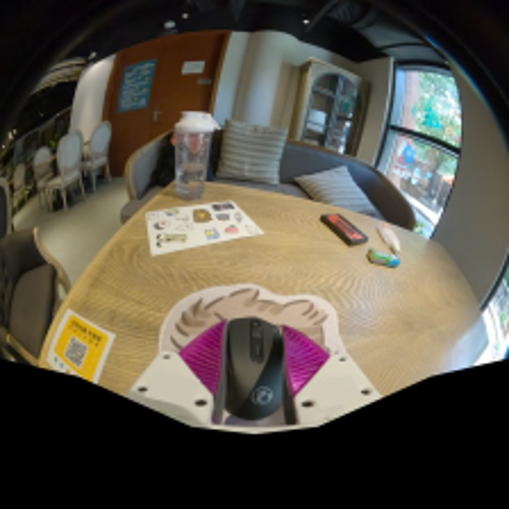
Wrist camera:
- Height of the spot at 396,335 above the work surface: 0.000 metres
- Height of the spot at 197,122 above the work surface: 0.198 metres
